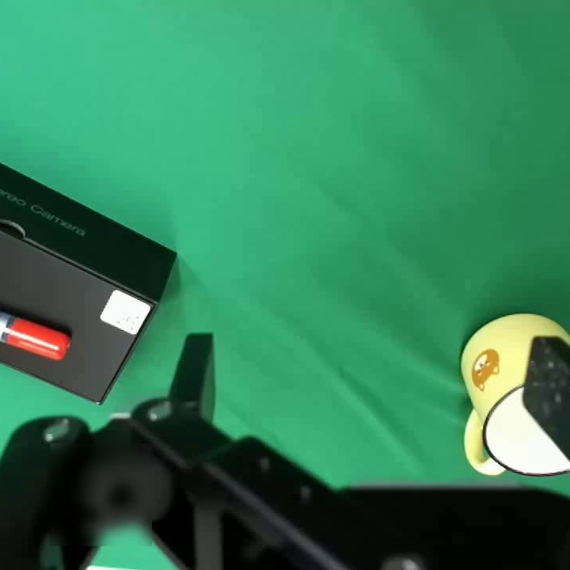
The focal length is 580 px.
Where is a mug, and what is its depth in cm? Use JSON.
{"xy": [515, 345], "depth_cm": 42.1}
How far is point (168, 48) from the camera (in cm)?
36.6
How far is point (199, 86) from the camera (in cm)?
37.7
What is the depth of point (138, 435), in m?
0.11
